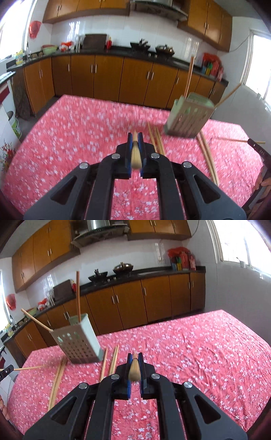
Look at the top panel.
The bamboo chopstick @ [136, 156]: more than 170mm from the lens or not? No
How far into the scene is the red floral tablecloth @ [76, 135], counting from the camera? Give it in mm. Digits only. 258
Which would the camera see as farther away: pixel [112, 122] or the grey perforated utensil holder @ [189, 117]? pixel [112, 122]
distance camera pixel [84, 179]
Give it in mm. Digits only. 51
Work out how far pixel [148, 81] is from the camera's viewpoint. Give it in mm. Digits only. 1392
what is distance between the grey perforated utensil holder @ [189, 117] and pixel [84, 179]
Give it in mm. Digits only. 309
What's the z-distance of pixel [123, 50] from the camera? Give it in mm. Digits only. 1539
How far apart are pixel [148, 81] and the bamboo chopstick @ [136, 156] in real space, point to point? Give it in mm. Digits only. 1369
